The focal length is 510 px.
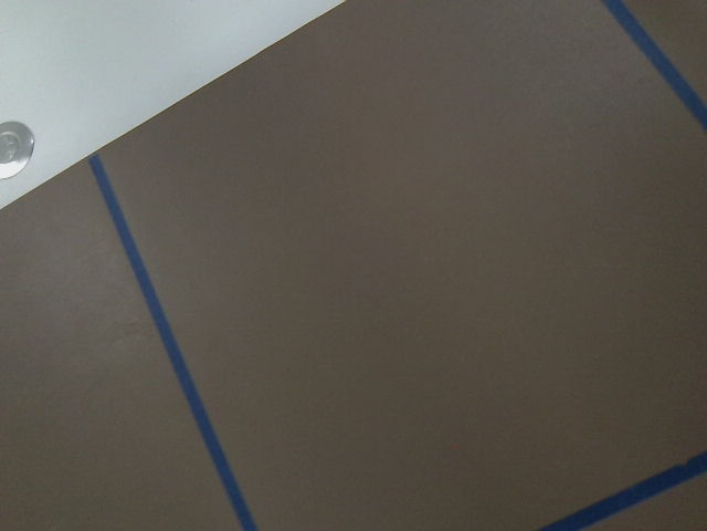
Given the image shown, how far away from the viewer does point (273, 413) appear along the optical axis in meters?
0.360

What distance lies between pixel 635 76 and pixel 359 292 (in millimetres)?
237

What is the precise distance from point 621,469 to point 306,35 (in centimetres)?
37.4

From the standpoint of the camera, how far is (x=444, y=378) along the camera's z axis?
1.116ft

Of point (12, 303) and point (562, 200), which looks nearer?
point (562, 200)

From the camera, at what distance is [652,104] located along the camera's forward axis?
34.0 centimetres

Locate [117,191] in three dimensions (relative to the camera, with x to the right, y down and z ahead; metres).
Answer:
(-0.190, -0.061, 0.413)

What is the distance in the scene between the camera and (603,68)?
35.0cm

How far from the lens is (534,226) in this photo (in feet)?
1.127

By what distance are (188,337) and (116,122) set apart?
288 mm

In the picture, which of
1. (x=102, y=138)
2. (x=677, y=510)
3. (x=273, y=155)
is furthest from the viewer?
(x=102, y=138)

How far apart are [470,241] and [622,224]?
97 mm

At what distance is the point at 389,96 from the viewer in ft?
1.243

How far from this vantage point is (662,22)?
34.7cm

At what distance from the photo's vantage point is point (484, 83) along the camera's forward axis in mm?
366

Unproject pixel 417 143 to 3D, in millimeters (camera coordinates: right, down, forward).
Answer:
(46, -89, 369)

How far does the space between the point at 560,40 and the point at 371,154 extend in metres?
0.153

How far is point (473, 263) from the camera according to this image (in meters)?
0.348

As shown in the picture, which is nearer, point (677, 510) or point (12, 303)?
point (677, 510)

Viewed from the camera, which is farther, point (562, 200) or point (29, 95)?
point (29, 95)

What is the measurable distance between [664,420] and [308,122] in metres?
0.312

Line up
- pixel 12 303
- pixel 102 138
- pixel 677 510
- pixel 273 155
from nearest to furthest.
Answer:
pixel 677 510 < pixel 273 155 < pixel 12 303 < pixel 102 138

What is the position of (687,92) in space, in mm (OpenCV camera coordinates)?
(220, -115, 336)
